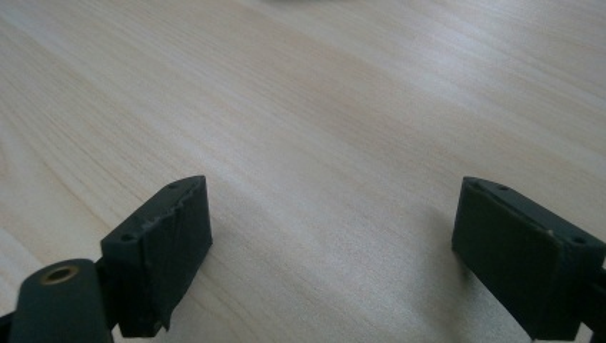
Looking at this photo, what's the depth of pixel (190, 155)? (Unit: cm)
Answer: I'd estimate 11.8cm.
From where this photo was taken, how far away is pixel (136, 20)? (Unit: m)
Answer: 0.156m from the camera.
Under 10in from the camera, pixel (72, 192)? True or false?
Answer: True
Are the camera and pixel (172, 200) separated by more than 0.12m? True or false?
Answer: False
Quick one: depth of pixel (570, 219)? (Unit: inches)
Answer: Its depth is about 4.2in.
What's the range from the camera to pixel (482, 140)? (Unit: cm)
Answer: 12.1cm.
